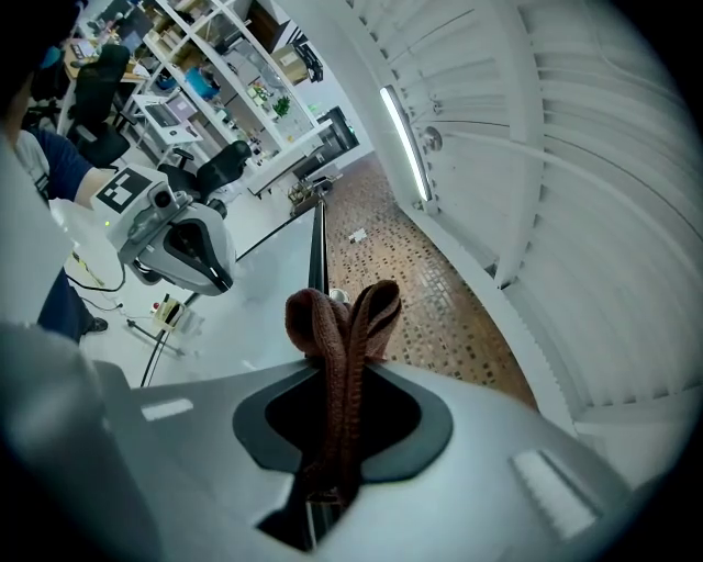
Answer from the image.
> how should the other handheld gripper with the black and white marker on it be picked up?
Hold it by its body or handle, keeping clear of the jaws, the camera and the attached cable.
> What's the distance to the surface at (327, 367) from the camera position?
8.4 cm
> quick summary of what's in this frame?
A fisheye wrist view of a cluttered lab, with a brown cloth in the gripper, a second gripper device by a person on the left, office chairs and shelves behind, and a white wall with a lit tube light on the right.
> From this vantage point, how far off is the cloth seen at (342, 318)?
10.3 cm
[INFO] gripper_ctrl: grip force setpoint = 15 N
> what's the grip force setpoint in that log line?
The grip force setpoint is 15 N.
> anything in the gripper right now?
Yes, it's holding a folded brown cloth.
